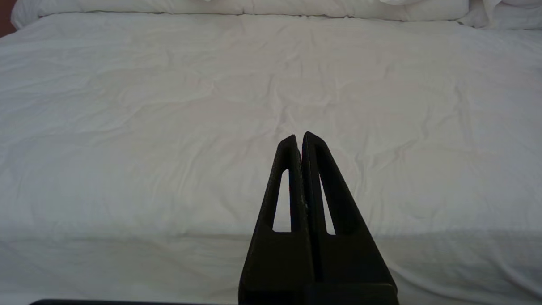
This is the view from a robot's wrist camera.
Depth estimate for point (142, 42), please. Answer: ~87 cm
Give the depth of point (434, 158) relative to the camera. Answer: ~53 cm
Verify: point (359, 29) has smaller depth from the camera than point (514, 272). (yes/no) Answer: No
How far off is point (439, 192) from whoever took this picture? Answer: ~48 cm
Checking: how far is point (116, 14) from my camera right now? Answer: ~103 cm
